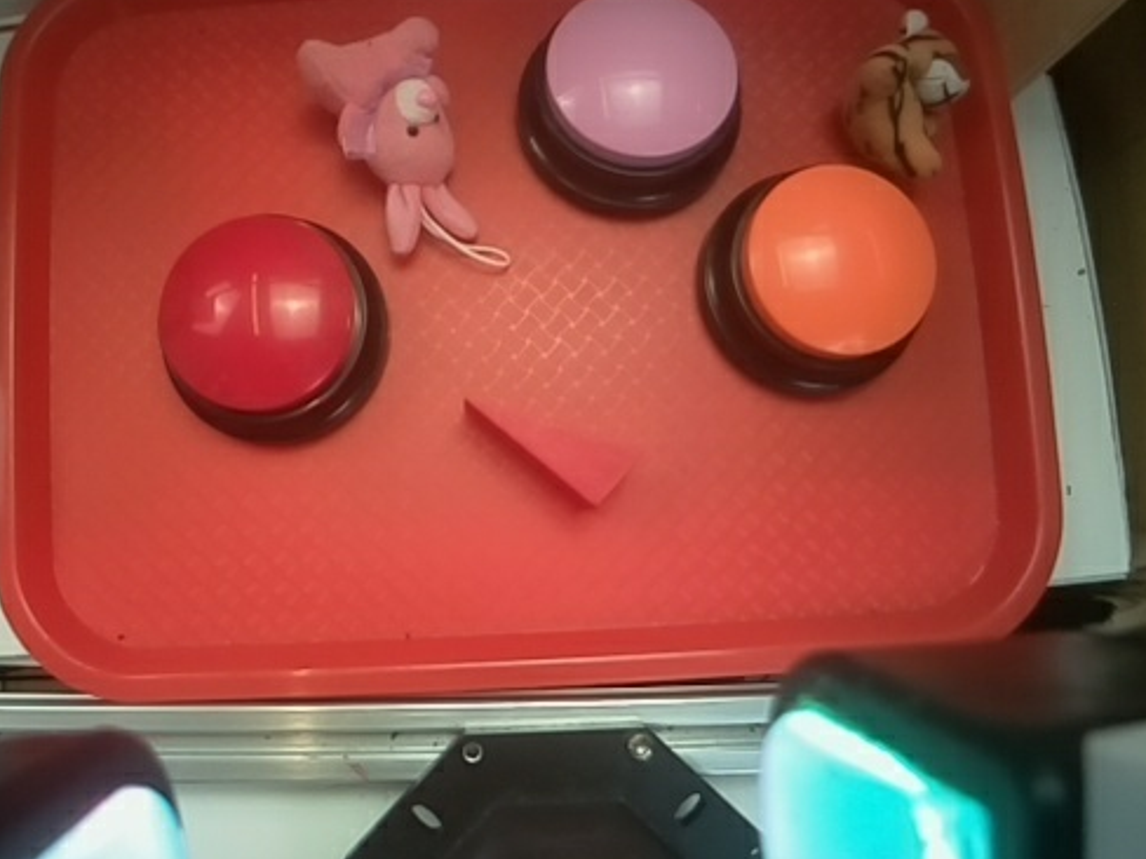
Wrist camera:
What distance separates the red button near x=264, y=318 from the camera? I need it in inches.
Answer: 10.7 in
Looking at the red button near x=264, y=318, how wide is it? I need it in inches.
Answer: 3.3 in
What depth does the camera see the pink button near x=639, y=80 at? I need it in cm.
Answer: 27.6 cm
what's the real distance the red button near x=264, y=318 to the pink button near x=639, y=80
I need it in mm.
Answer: 161 mm
